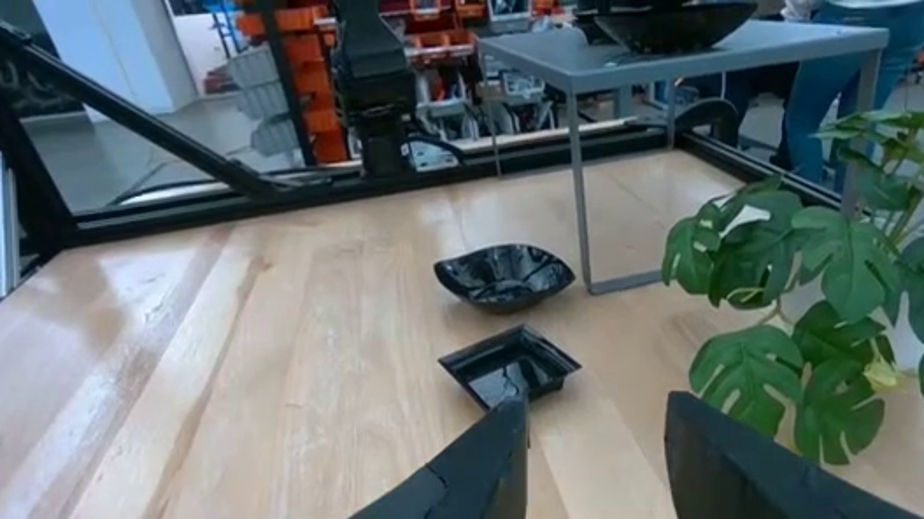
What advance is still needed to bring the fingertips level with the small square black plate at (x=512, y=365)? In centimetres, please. 21.3 centimetres
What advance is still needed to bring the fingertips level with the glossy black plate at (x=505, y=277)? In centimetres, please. 30.8 centimetres
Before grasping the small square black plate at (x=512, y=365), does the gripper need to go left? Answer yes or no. Yes
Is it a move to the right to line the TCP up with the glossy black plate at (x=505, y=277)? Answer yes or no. No
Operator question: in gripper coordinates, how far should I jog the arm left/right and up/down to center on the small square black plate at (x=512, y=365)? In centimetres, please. Left: 2.6 centimetres; down: 9.0 centimetres
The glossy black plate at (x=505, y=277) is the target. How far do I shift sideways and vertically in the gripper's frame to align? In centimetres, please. Left: 3.5 centimetres; down: 6.3 centimetres
